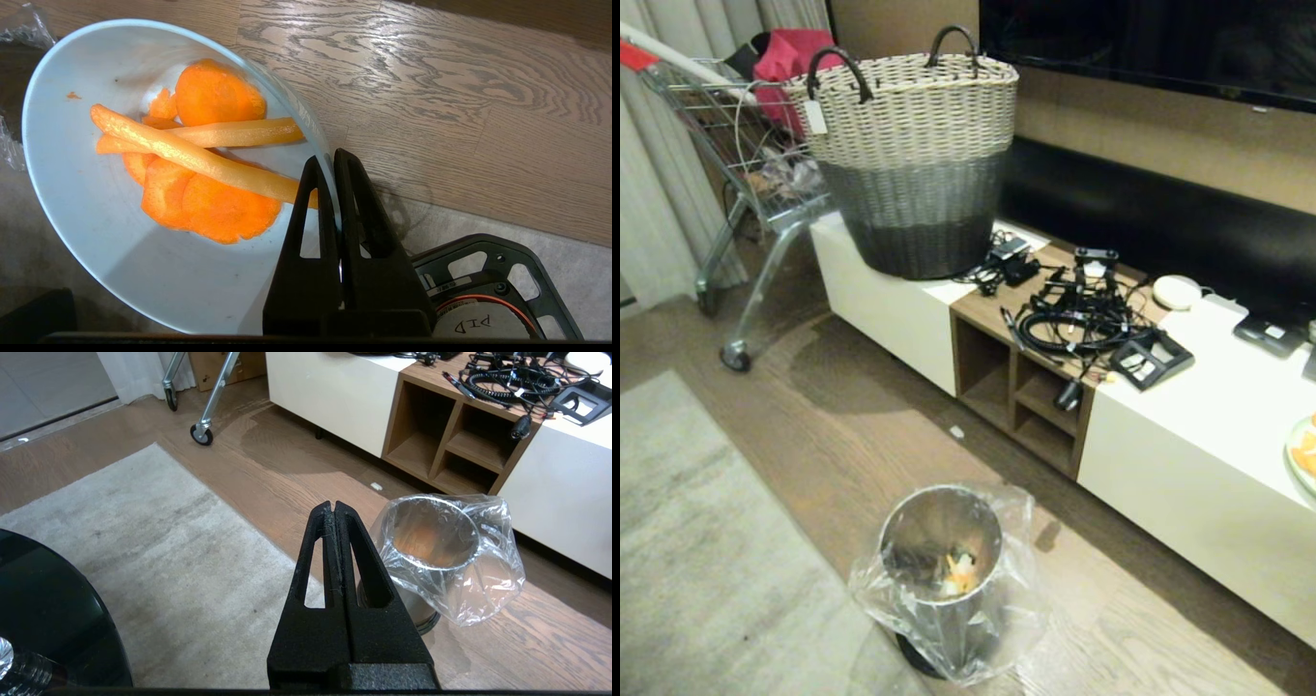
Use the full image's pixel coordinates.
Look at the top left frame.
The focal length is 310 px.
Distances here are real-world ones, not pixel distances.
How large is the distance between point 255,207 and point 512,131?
0.78 meters

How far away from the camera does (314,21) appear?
2.315 ft

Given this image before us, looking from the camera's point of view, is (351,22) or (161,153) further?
(351,22)

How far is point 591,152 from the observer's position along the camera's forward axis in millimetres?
713

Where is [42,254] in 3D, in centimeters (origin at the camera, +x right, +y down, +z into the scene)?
(-87.1, 27.1, 101.4)

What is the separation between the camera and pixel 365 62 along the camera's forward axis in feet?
2.35

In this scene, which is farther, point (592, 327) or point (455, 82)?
point (592, 327)

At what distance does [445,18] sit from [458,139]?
0.28 meters

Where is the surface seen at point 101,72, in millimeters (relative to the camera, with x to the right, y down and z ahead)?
(-82, -41, 123)

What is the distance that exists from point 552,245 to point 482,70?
492 millimetres

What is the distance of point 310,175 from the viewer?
0.361 feet

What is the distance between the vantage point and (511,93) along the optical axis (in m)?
0.70

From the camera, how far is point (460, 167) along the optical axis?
762 mm

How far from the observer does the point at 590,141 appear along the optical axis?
706 millimetres

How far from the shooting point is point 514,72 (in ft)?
2.24

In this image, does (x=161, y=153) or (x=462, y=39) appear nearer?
(x=161, y=153)

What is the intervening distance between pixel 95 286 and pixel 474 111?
1.24 metres
